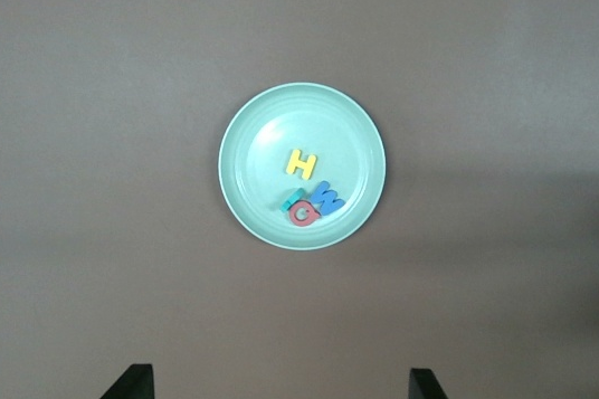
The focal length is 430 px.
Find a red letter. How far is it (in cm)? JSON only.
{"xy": [303, 212], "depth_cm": 54.7}
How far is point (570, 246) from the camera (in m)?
0.567
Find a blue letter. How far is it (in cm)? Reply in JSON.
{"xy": [329, 197], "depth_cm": 54.1}
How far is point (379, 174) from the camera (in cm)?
52.2
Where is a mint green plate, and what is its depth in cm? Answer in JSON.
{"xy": [245, 181], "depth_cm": 53.9}
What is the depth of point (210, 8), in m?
0.504
